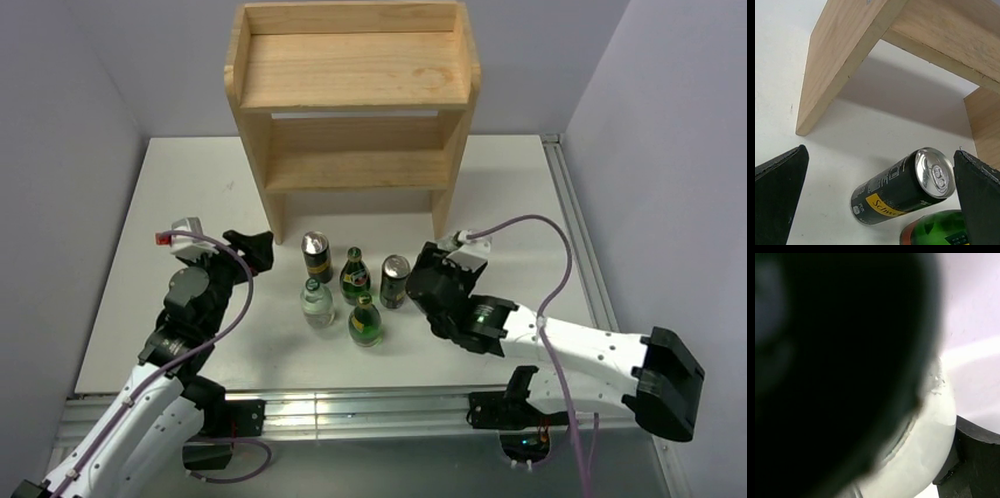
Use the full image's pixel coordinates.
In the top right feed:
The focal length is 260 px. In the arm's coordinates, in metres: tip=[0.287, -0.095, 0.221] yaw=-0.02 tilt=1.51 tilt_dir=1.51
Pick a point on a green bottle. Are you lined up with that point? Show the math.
Green bottle: at (944, 235)
Where the gripper would land, going straight down: (782, 228)
Gap right in the picture ~ 0.166 m
Gap up in the picture ~ -0.001 m
Picture right, in the arm's axes = (cos(yaw), sin(yaw)) = (cos(-0.02), sin(-0.02)) = (1.000, -0.020)
Picture up, in the arm's axes = (-sin(yaw), cos(yaw)) = (0.020, 1.000)
Move = gap right * picture right + gap up * picture up = 0.166 * (1.000, -0.020) + (-0.001) * (0.020, 1.000) = (0.166, -0.004) m
New position = tip + move = (0.287, -0.095) + (0.166, -0.004) = (0.453, -0.099) m
Distance to move = sqrt(0.166**2 + (-0.004)**2) = 0.166 m
Lined up (within 0.02 m)? 0.166 >= 0.02, so no
